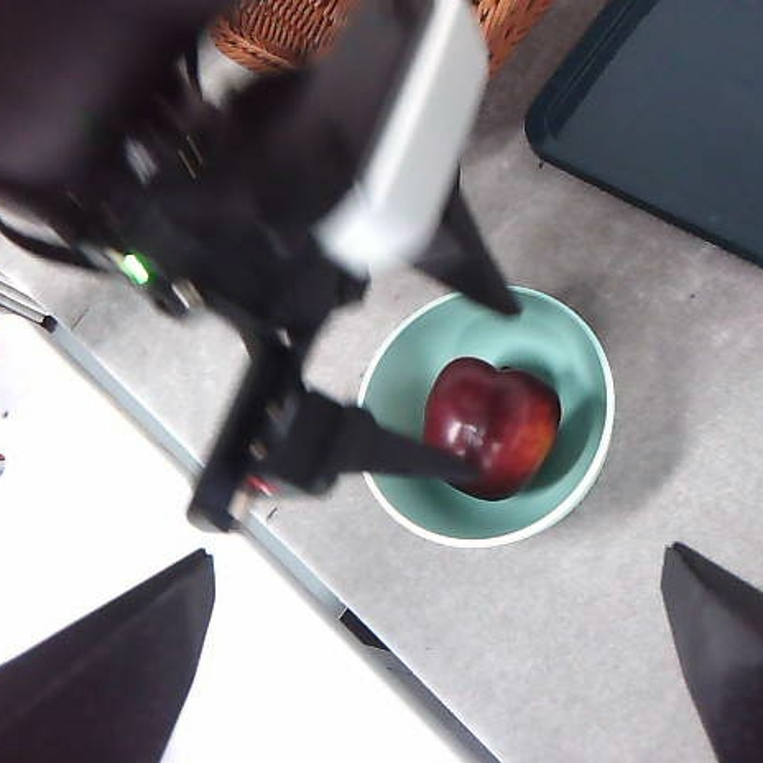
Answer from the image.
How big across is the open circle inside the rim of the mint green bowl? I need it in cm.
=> 11 centimetres
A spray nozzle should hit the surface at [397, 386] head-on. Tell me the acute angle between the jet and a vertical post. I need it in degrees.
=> 75 deg
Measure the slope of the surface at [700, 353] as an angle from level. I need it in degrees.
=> 0 deg
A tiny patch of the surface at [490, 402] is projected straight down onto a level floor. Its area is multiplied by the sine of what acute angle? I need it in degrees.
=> 71 deg
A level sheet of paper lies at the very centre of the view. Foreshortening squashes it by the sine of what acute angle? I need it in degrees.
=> 58 deg
